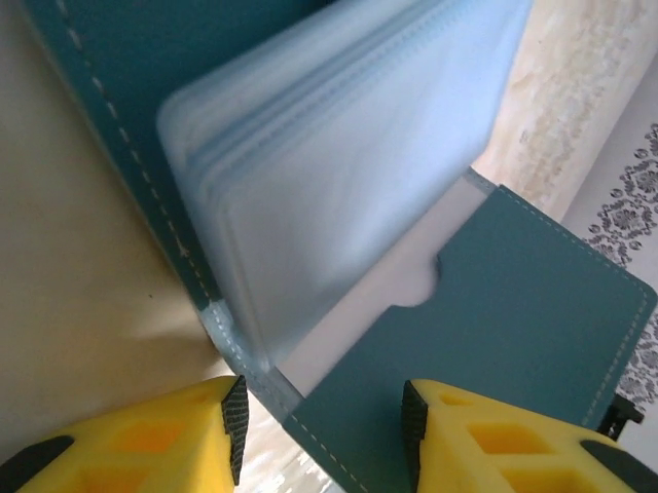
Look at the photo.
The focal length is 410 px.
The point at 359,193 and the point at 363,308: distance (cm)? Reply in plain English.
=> I'd say 3.9 centimeters.
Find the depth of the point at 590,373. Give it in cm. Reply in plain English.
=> Approximately 10.2 centimeters.
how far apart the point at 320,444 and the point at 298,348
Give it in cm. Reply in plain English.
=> Somewhere around 2.2 centimeters.
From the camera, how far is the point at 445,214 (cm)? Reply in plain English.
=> The depth is 12.0 centimeters.
